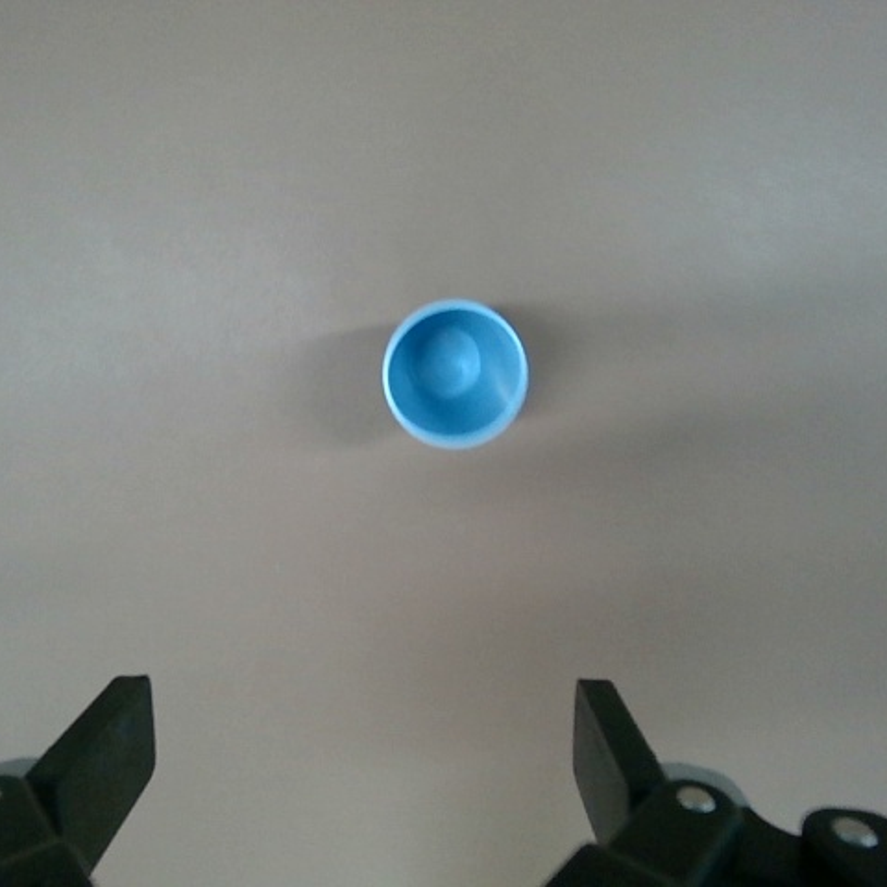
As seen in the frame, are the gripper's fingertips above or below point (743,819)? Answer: above
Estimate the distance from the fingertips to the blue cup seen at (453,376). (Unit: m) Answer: roughly 0.344 metres
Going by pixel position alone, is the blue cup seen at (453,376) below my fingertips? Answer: no
